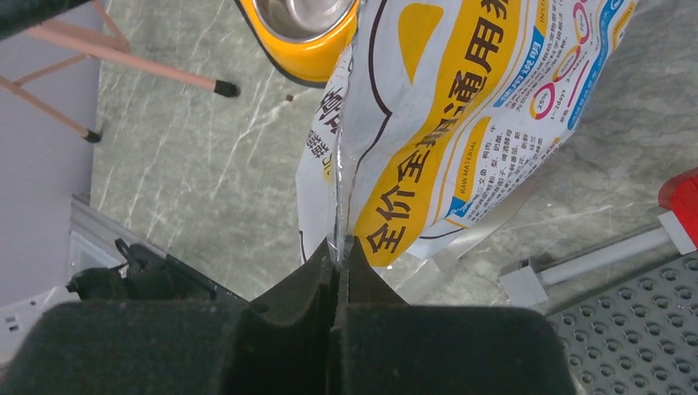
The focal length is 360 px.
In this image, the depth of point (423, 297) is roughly 0.382 m.
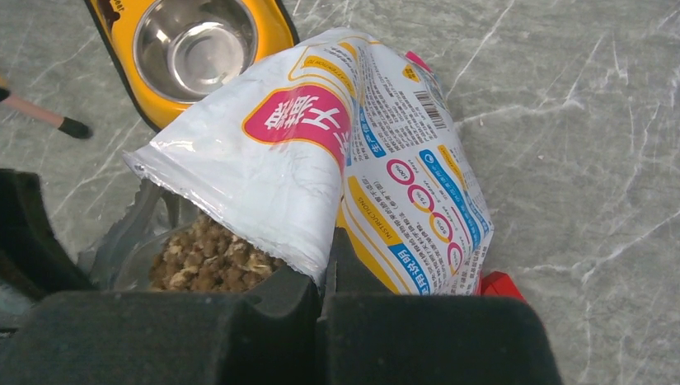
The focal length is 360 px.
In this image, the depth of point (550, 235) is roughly 0.392 m.
